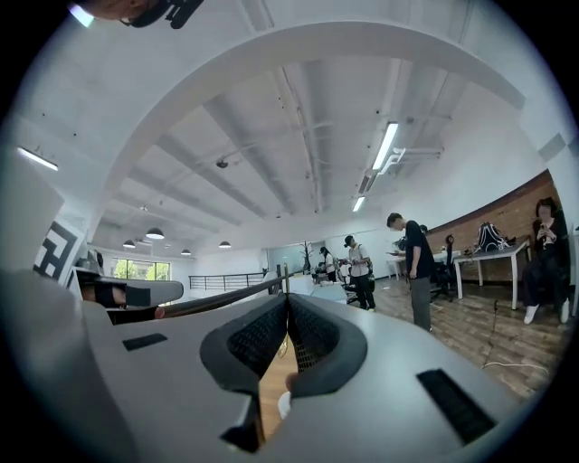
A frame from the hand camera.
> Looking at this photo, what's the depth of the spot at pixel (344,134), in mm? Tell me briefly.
The distance from the camera to the spot at pixel (344,134) is 2267 millimetres.
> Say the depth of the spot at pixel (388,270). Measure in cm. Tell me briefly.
Looking through the camera, the spot at pixel (388,270) is about 449.5 centimetres away.
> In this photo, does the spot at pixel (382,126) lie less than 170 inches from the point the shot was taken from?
yes
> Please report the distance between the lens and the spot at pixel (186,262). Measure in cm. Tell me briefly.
The spot at pixel (186,262) appears at a camera distance of 612.3 centimetres.
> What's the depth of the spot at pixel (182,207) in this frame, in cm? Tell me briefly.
The camera sees the spot at pixel (182,207) at a depth of 421.2 centimetres.
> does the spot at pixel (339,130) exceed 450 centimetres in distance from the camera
no
